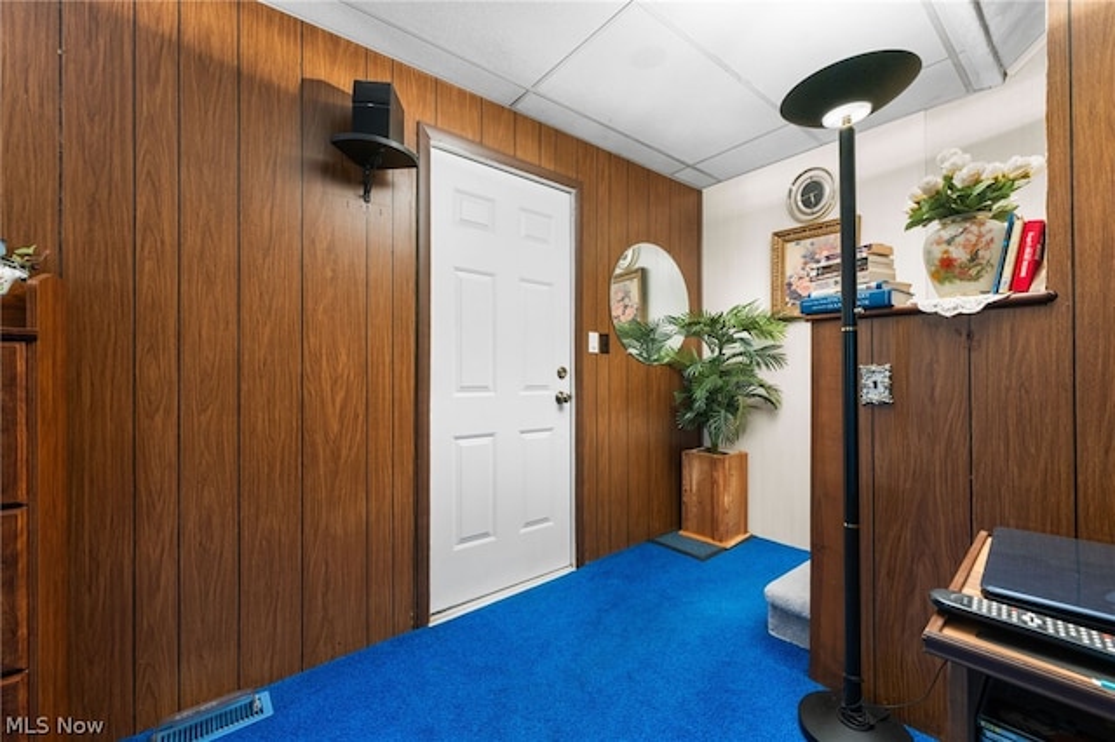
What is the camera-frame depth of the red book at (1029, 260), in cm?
125.0
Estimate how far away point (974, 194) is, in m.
1.298
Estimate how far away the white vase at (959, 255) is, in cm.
131.7
